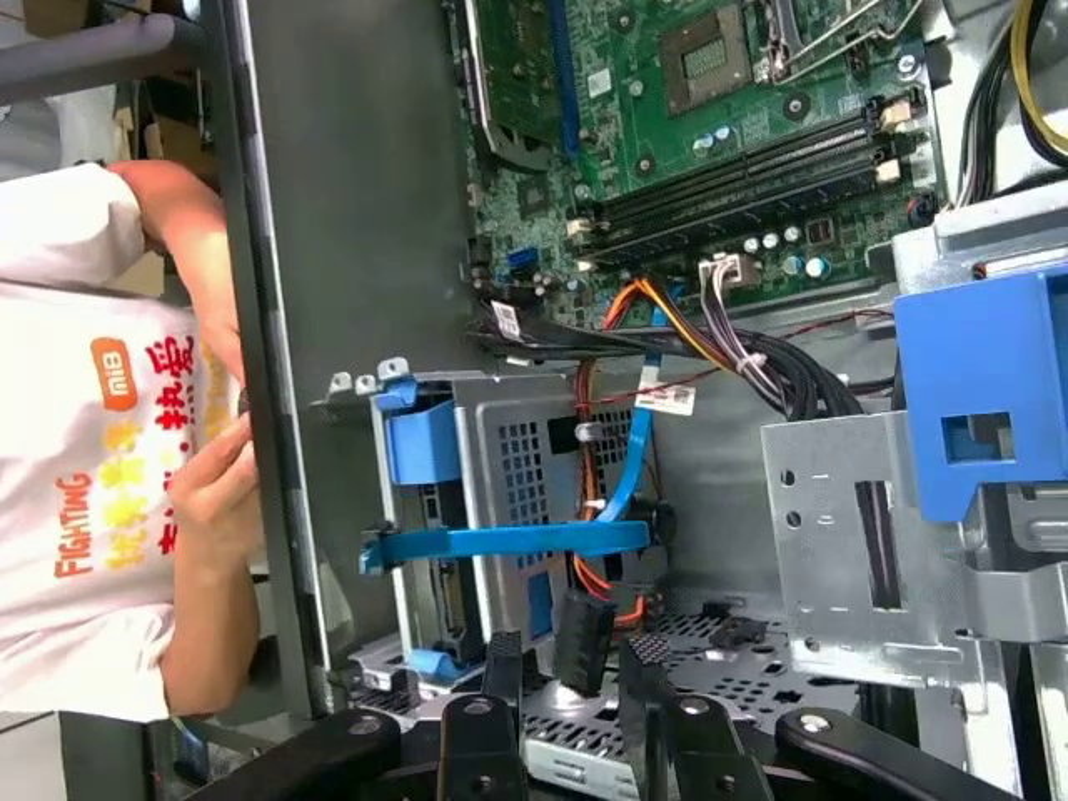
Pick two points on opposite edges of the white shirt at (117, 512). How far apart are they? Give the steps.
Actual span ≈ 54.2 cm
Edge pixels: (117, 177), (117, 716)
Span in pixels = 716 - 177 = 539 px
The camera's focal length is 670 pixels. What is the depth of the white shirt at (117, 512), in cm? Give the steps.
Depth = focal length * actual span / span in pixels = 670 * 54.2 / 539 = 67.4 cm
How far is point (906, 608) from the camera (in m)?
0.143
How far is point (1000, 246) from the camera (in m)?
0.127
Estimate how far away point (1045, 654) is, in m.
0.128
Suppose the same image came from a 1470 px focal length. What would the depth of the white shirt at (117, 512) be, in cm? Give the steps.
Depth = focal length * actual span / span in pixels = 1470 * 54.2 / 539 = 147.8 cm
